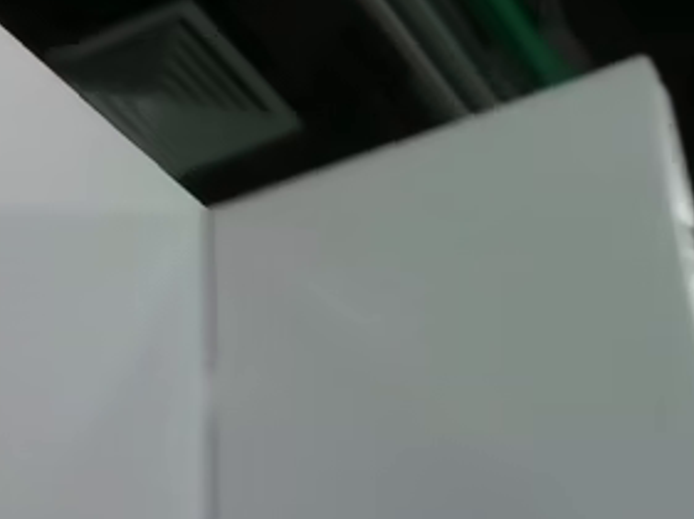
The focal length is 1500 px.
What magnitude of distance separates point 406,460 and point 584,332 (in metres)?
0.152

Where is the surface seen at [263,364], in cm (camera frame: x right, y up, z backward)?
(-6.4, -8.0, -113.6)

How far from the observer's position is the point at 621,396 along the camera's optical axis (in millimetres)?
995

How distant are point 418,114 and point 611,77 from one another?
2.146 m

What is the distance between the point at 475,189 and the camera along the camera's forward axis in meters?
1.145

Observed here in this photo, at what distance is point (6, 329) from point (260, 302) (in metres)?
0.274

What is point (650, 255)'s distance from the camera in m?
1.044

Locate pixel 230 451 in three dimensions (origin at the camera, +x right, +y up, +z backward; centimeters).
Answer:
(-8.6, -14.1, -110.5)

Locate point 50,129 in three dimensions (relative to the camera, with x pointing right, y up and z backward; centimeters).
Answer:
(-20.8, 9.1, -107.1)

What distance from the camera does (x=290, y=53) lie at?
10.136ft

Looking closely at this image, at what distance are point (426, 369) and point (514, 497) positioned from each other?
5.01 inches

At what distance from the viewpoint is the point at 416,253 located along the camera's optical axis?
113.3cm

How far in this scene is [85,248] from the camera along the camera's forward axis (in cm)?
105.6

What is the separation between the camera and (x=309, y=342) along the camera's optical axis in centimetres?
113.1

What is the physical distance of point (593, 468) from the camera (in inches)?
38.44

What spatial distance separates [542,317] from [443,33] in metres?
2.038

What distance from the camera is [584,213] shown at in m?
1.088

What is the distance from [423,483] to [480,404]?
0.223 ft
